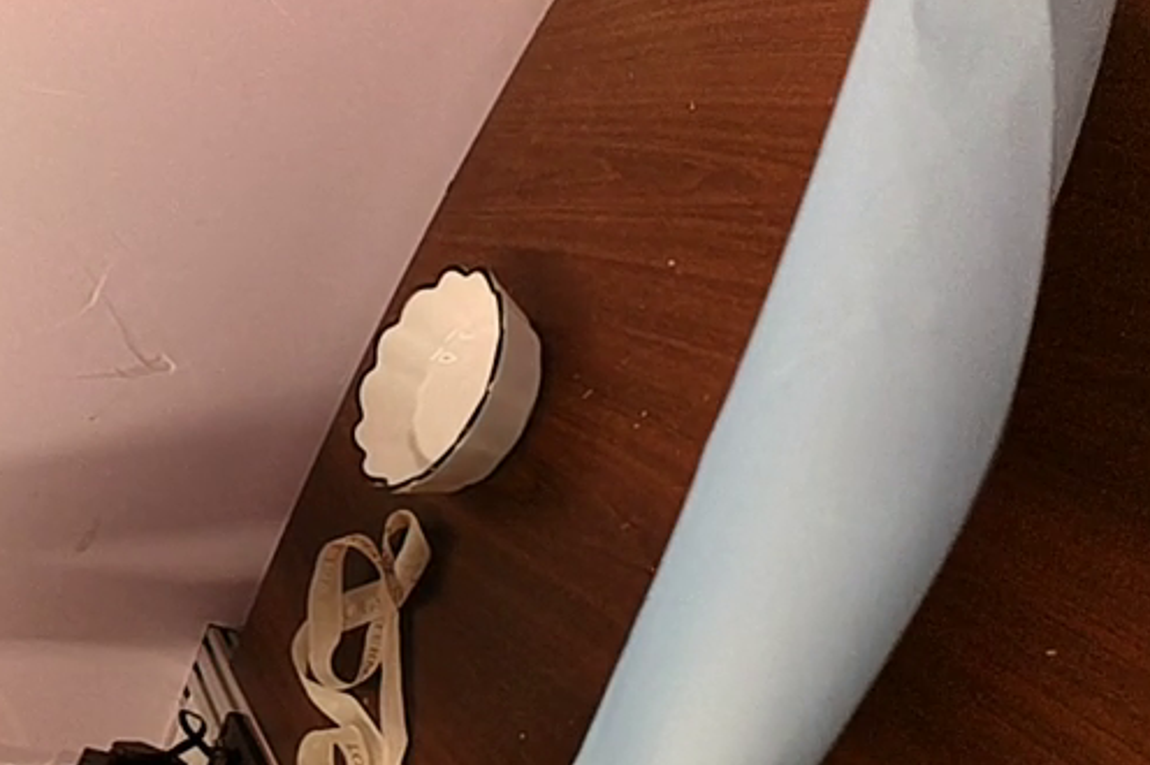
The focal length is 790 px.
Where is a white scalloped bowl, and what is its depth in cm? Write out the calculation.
Location: (448, 395)
Opposite edges: (408, 492), (493, 279)
Apparent size = sqrt((493 - 408)^2 + (492 - 279)^2) = 229 px
True size: about 13.1 cm
Distance from the camera = focal length * true size / apparent size = 790 * 13.1 / 229 = 45.2 cm
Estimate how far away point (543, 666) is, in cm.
37.6
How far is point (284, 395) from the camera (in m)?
0.644
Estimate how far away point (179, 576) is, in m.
0.650
